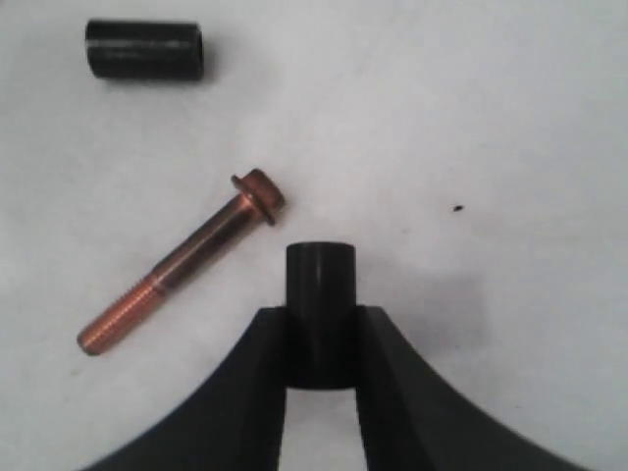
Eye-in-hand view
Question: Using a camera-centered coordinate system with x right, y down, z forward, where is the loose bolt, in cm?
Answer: -3.9, 1.8, 14.3

